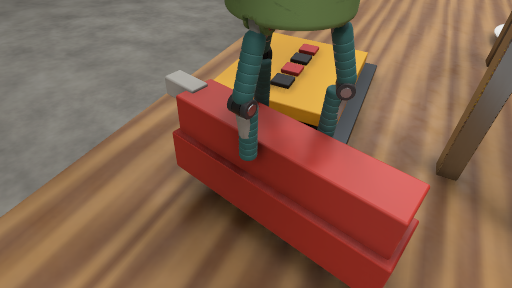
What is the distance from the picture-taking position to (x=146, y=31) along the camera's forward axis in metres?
2.876

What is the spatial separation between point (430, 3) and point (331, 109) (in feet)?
3.008

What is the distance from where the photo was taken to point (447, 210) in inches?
13.84

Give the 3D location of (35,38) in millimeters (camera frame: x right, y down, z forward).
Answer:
(-1799, -861, 2664)

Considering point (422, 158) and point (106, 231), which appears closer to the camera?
point (106, 231)

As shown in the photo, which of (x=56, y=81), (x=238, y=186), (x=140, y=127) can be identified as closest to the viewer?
(x=238, y=186)

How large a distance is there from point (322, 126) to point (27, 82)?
2.464 m

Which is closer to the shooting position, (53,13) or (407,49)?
(407,49)

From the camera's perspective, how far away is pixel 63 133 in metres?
1.751

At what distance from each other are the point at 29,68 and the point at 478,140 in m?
2.703

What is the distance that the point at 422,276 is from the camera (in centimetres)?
29.2

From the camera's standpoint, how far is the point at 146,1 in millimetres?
3511

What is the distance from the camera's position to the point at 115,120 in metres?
1.859

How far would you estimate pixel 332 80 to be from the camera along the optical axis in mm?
470

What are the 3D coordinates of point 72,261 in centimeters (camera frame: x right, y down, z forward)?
(-16.2, 10.4, 28.8)

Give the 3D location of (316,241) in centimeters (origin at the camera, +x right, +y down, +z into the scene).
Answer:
(4.6, 7.4, 24.8)

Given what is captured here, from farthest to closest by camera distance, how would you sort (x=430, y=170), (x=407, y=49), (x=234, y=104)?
(x=407, y=49) → (x=430, y=170) → (x=234, y=104)

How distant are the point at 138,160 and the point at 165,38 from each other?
8.636 feet

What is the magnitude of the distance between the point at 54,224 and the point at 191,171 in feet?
0.462

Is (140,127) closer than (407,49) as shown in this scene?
Yes

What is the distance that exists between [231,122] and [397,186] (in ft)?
0.427

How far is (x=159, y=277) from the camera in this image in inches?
11.05

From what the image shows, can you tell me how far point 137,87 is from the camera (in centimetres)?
214.5
